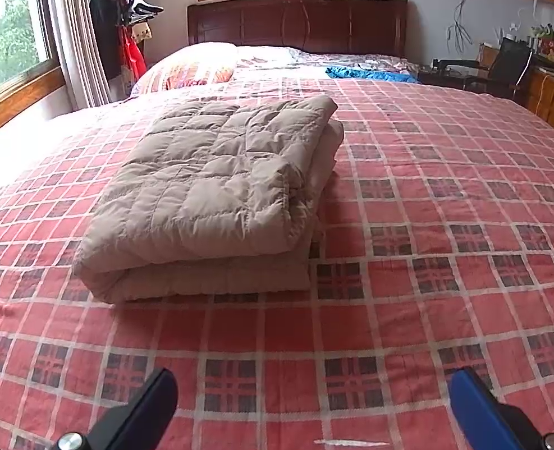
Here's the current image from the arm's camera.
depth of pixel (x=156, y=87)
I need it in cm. 154.2cm
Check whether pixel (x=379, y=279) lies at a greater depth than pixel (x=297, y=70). No
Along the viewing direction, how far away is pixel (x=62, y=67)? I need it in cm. 173.7cm
